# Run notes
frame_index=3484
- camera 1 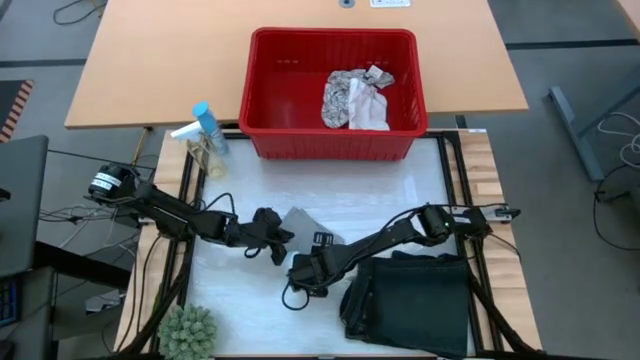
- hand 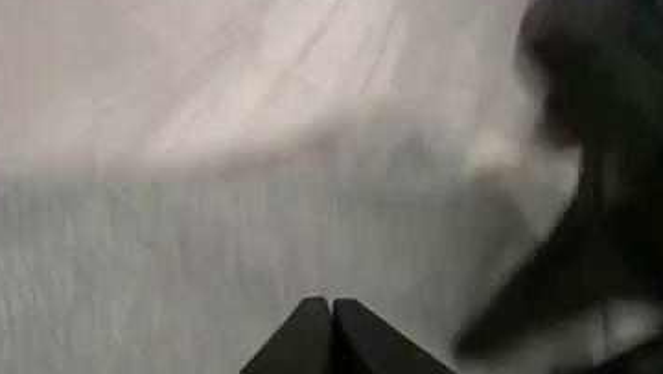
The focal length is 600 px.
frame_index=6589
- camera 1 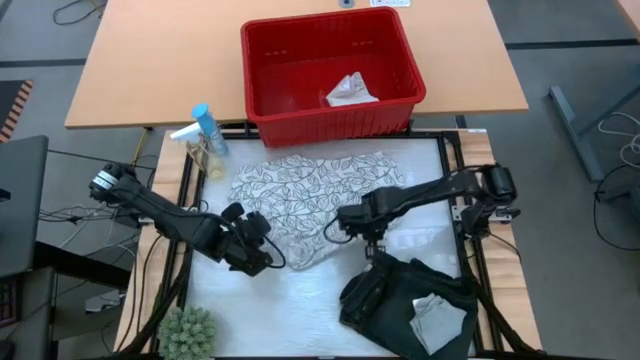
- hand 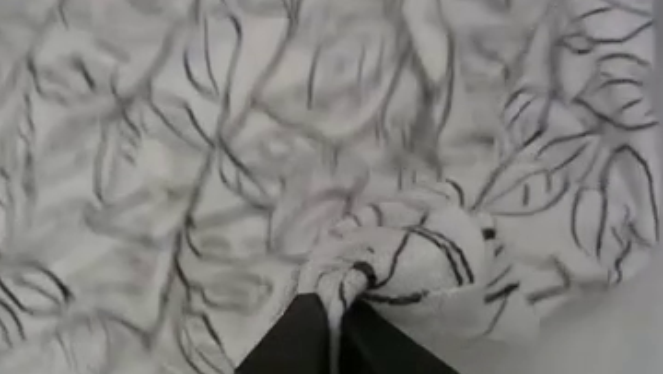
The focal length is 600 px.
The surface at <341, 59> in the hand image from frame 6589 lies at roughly 283 millimetres from the camera.
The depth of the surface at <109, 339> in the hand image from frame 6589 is 253 millimetres.
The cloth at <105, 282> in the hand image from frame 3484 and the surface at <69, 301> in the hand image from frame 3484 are 13 millimetres apart.
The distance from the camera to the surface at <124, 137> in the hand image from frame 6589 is 276 millimetres.
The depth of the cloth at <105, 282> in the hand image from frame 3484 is 185 millimetres.
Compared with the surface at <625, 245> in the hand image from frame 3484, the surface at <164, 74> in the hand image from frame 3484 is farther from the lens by 79 millimetres.
